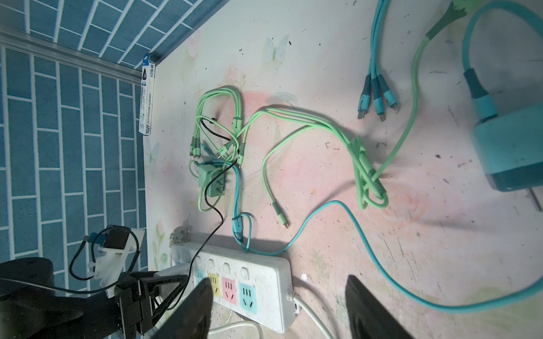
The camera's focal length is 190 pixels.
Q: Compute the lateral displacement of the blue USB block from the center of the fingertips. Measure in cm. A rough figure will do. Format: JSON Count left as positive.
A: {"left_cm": -14}
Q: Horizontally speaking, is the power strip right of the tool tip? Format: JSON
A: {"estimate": false}
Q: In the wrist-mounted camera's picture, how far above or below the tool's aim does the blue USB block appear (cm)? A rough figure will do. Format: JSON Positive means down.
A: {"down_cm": -6}
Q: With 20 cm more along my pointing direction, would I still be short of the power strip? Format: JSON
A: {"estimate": false}
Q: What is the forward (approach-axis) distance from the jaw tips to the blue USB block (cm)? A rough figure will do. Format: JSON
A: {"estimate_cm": 6}
